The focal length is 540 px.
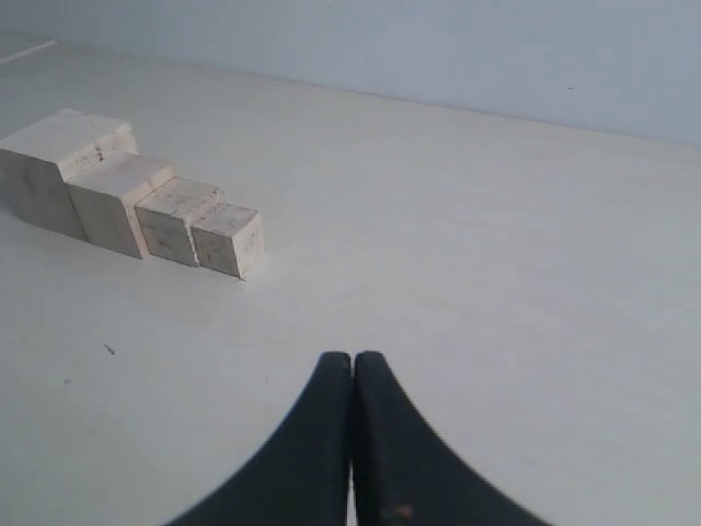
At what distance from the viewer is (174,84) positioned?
2.463ft

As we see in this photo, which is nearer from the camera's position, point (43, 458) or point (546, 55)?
point (43, 458)

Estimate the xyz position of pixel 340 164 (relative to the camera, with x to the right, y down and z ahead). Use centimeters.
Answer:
(-0.9, -8.1, 56.5)

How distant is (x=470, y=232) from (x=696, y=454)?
8.89 inches

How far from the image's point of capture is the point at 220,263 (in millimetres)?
424

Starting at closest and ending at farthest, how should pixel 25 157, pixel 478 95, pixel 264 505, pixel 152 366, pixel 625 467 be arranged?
pixel 264 505 → pixel 625 467 → pixel 152 366 → pixel 25 157 → pixel 478 95

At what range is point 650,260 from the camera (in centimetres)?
43.6

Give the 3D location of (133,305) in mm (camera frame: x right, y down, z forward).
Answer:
(-159, 47, 400)

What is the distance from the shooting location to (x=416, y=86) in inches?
26.81

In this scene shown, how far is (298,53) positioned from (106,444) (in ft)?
1.844

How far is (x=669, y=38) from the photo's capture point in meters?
0.530

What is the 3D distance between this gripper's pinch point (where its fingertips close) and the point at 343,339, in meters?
0.253

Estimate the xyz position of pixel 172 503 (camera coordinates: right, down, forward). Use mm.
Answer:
(-92, 136, 284)

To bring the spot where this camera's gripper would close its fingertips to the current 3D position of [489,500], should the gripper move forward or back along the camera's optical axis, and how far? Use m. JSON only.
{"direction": "back", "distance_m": 0.053}

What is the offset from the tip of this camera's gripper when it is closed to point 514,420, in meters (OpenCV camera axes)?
(0.098, 0.073, 0.200)

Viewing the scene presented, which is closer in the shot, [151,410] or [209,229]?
[151,410]

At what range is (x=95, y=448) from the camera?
31.0 cm

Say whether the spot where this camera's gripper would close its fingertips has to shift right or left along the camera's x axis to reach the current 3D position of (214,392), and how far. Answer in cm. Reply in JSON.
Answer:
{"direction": "left", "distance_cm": 8.4}

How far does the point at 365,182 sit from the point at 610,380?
0.285m

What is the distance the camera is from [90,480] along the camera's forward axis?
29.4 centimetres

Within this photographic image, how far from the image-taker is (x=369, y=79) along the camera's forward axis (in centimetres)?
70.4

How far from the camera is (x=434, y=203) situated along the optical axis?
505 millimetres

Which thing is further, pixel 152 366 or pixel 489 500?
pixel 152 366

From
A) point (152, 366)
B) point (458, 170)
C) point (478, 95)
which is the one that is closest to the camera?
point (152, 366)

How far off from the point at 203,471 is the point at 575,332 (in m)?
0.256

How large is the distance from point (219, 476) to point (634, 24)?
545 mm

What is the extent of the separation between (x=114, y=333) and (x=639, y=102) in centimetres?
55.3
